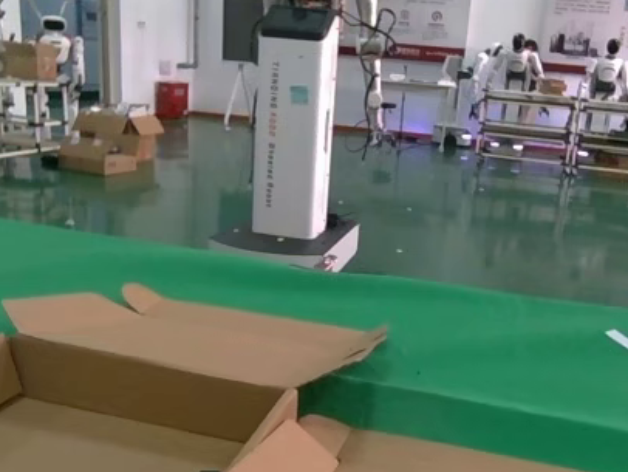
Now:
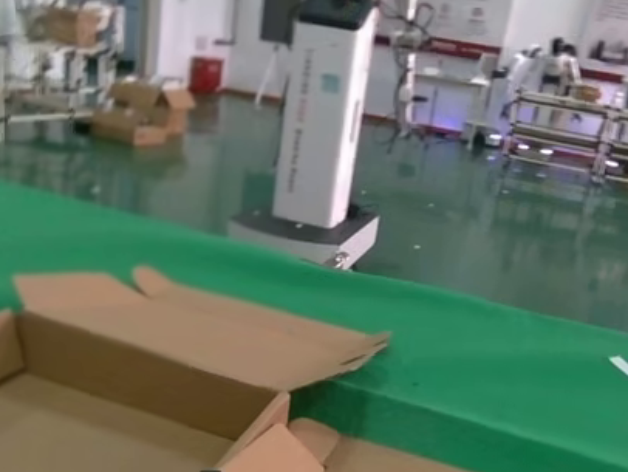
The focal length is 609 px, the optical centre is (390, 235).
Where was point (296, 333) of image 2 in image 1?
[293, 335]
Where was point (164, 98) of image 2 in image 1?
[132, 125]
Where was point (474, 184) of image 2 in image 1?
[449, 185]
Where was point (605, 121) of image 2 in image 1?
[573, 112]
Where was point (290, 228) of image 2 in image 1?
[271, 242]
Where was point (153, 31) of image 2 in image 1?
[115, 59]
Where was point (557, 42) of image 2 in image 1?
[518, 39]
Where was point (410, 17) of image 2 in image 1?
[373, 24]
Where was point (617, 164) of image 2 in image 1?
[588, 154]
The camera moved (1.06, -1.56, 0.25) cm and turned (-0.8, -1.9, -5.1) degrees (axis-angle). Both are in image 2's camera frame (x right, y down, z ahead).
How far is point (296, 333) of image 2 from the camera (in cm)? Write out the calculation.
Match in image 1: (293, 335)
Lens distortion: small
Corrected for the turn = (293, 335) rotated by (0.8, 1.9, 5.1) degrees = (306, 318)
Shift in y = 318 - 333 = -15 px
Pixels from centre = 318 - 235 = 83 px
Depth = (focal length * move down - pixels from centre * move ahead) / shift = (609 * (-1.56) - 83 * 0.25) / (-15) = (-950.04 - 20.75) / (-15) = -970.79 / (-15) = 64.7 cm
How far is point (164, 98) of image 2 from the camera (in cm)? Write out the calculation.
Match in image 1: (132, 125)
Lens distortion: small
Corrected for the turn = (132, 125) rotated by (0.8, 1.9, 5.1) degrees = (166, 96)
Shift in x = 166 - 164 = 2 px, too small to triangulate
Depth ≈ 496.9 cm
